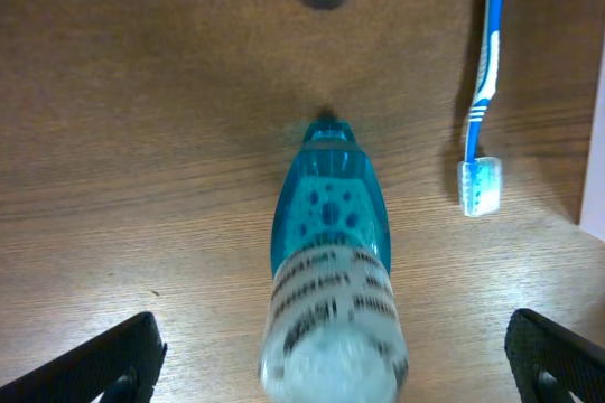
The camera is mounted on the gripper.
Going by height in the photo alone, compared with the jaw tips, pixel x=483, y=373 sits lower.
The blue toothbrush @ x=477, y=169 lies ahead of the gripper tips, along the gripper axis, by 14 centimeters.
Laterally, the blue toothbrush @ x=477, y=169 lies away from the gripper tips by 9 centimeters right.
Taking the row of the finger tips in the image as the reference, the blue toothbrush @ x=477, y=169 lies above it.
